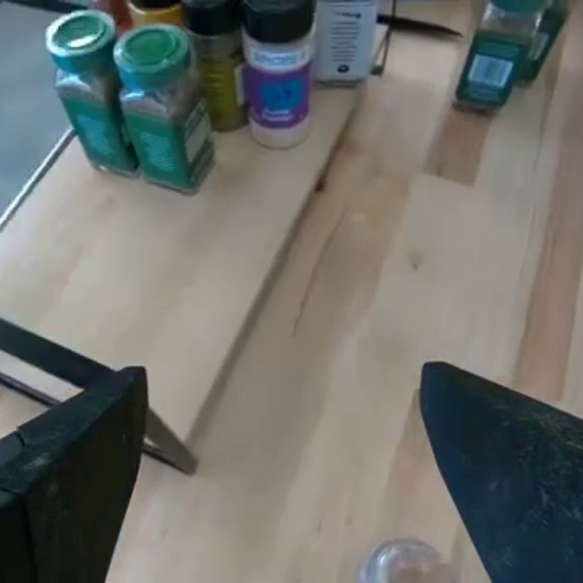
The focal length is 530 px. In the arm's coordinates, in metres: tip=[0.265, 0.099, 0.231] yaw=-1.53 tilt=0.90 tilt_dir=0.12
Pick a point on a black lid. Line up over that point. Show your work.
Black lid: pixel (285, 26)
Going straight down, the gripper lands at: (291, 533)
Gap right in the picture ≈ 0.015 m
Gap up in the picture ≈ 0.261 m
Picture right, in the arm's axes = (cos(yaw), sin(yaw)) = (cos(-1.53), sin(-1.53)) = (0.041, -0.999)
Picture up, in the arm's axes = (-sin(yaw), cos(yaw)) = (0.999, 0.041)
Move = gap right × picture right + gap up × picture up = 0.015 × (0.041, -0.999) + 0.261 × (0.999, 0.041) = (0.261, -0.004) m
Target = tip + move = (0.265, 0.099) + (0.261, -0.004) = (0.526, 0.095) m
Length of the move = √(0.261² + (-0.004)²) = 0.261 m
Lined up to begin with (within 0.02 m)? 0.261 ≥ 0.02, so no
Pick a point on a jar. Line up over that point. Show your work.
Jar: pixel (159, 96)
Going straight down, the gripper lands at: (291, 533)
Gap right in the picture ≈ -0.063 m
Gap up in the picture ≈ 0.225 m
Picture right, in the arm's axes = (cos(yaw), sin(yaw)) = (cos(-1.53), sin(-1.53)) = (0.041, -0.999)
Picture up, in the arm's axes = (-sin(yaw), cos(yaw)) = (0.999, 0.041)
Move = gap right × picture right + gap up × picture up = -0.063 × (0.041, -0.999) + 0.225 × (0.999, 0.041) = (0.222, 0.072) m
Target = tip + move = (0.265, 0.099) + (0.222, 0.072) = (0.487, 0.171) m
Length of the move = √(0.222² + 0.072²) = 0.233 m
Lined up to begin with (within 0.02 m)? 0.233 ≥ 0.02, so no
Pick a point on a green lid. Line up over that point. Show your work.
Green lid: pixel (81, 33)
Going straight down, the gripper lands at: (291, 533)
Gap right in the picture ≈ -0.108 m
Gap up in the picture ≈ 0.261 m
Picture right, in the arm's axes = (cos(yaw), sin(yaw)) = (cos(-1.53), sin(-1.53)) = (0.041, -0.999)
Picture up, in the arm's axes = (-sin(yaw), cos(yaw)) = (0.999, 0.041)
Move = gap right × picture right + gap up × picture up = -0.108 × (0.041, -0.999) + 0.261 × (0.999, 0.041) = (0.256, 0.119) m
Target = tip + move = (0.265, 0.099) + (0.256, 0.119) = (0.521, 0.218) m
Length of the move = √(0.256² + 0.119²) = 0.282 m
Lined up to begin with (within 0.02 m)? 0.282 ≥ 0.02, so no
